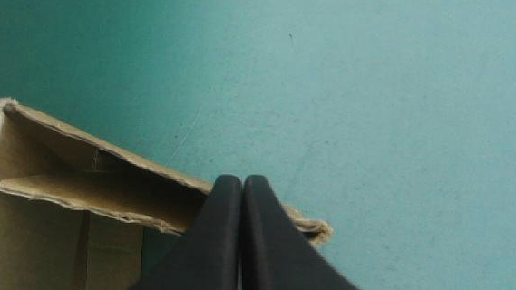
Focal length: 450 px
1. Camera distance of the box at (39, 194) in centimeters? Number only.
12.8
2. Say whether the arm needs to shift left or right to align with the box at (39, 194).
left
